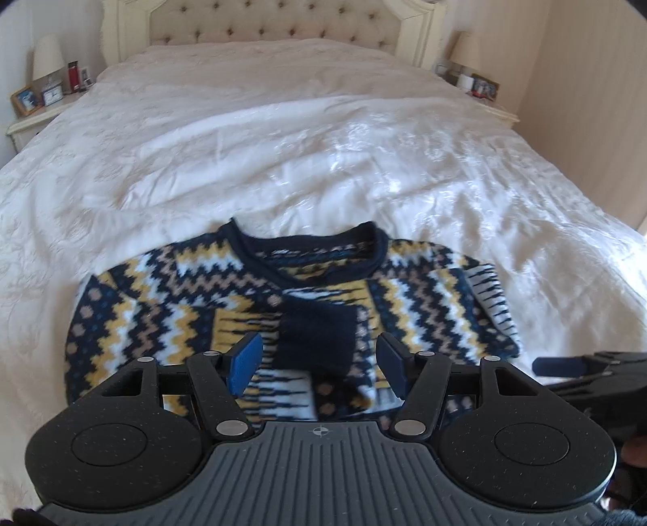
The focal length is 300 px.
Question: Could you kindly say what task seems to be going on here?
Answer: It looks like a sweater is being folded on a bed.

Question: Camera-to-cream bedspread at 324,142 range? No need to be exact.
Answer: about 20 inches

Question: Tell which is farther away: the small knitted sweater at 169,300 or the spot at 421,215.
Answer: the spot at 421,215

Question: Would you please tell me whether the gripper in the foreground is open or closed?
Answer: The gripper is open, with a gap between its blue tips.

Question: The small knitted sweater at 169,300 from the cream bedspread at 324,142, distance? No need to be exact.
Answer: about 15 inches

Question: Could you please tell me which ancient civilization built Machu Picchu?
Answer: Machu Picchu was built by the Inca civilization.

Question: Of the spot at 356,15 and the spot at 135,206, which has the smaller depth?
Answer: the spot at 135,206

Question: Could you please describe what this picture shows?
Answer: A patterned navy, yellow and white knitted sweater lies on a bed with a shiny pale bedspread, with a black gripper with blue tips in the foreground and a tufted headboard and bedside lamps behind.

